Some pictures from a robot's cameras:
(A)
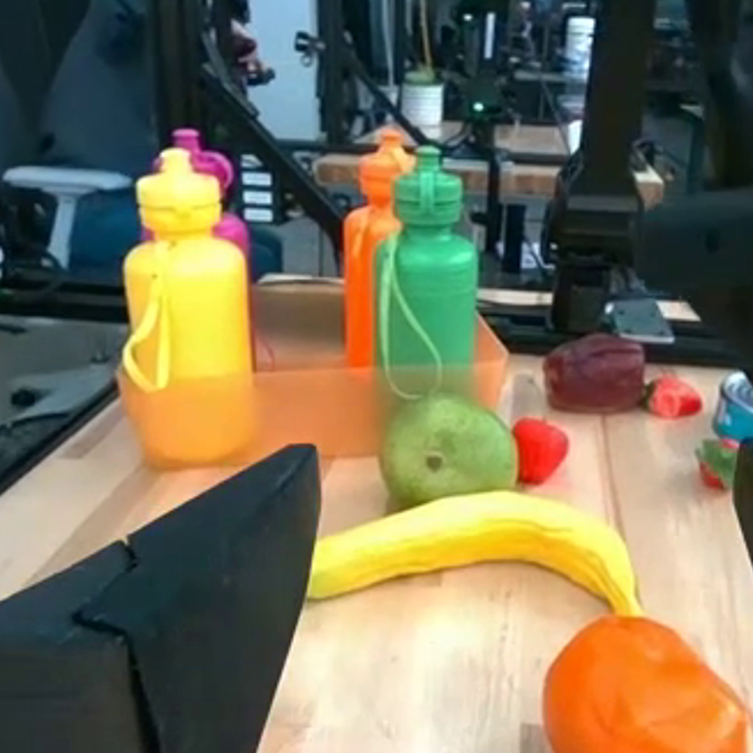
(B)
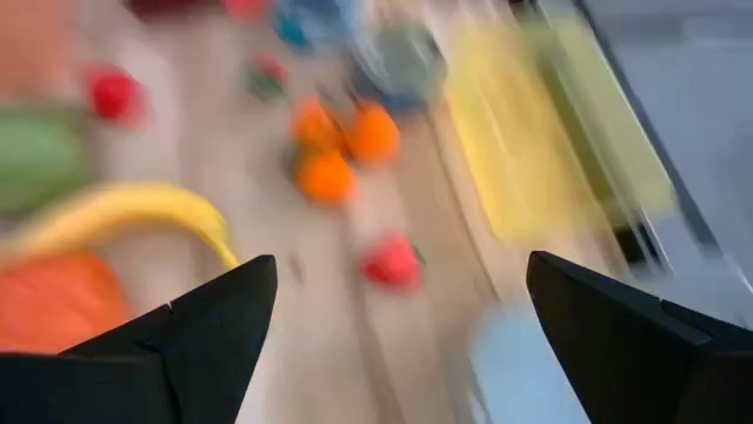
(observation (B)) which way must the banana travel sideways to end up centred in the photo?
right
